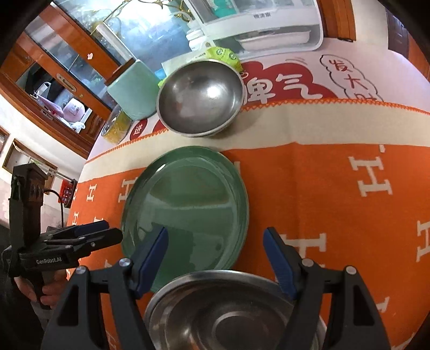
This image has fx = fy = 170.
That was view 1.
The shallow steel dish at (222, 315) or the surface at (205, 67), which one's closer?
shallow steel dish at (222, 315)

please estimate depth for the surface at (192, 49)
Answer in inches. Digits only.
11.3

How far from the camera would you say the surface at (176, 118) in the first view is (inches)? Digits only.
7.5

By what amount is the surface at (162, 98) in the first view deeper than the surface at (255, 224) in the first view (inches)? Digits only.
1.4

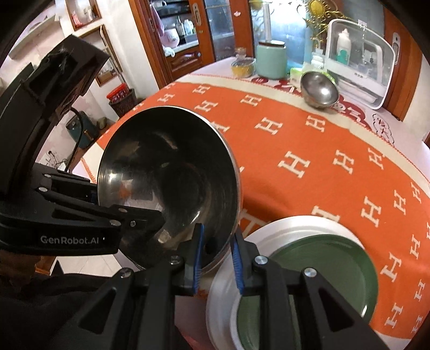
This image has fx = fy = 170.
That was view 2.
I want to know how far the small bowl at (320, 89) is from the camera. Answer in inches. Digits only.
12.2

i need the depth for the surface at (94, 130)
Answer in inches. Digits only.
43.2

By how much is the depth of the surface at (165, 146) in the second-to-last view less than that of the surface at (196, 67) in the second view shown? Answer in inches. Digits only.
43.3

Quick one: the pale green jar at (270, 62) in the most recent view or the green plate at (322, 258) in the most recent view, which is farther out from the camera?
pale green jar

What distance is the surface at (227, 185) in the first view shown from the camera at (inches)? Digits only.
6.5

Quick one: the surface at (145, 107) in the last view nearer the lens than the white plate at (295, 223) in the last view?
nope

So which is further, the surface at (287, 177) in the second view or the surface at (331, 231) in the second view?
surface at (287, 177) in the second view

